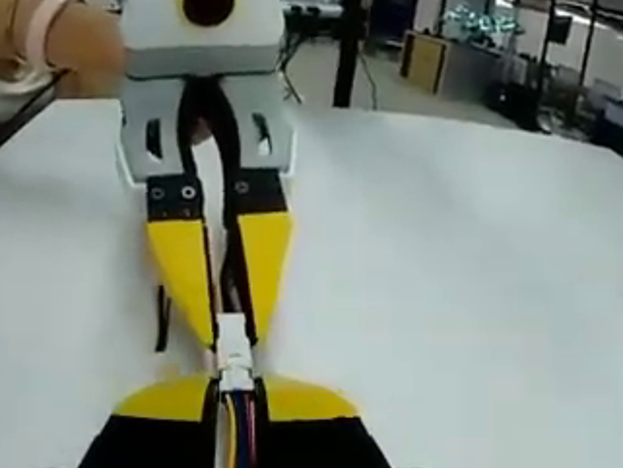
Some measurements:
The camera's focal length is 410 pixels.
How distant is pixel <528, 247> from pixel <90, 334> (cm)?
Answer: Somewhere around 35.1 centimetres.
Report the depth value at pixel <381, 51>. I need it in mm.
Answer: About 5429 millimetres.
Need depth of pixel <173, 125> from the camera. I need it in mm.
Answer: About 174 millimetres.
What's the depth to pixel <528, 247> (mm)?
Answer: That's 340 millimetres.
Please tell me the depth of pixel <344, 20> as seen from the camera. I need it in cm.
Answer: Roughly 64.6 centimetres from the viewpoint.
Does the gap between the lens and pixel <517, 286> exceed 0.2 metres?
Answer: yes
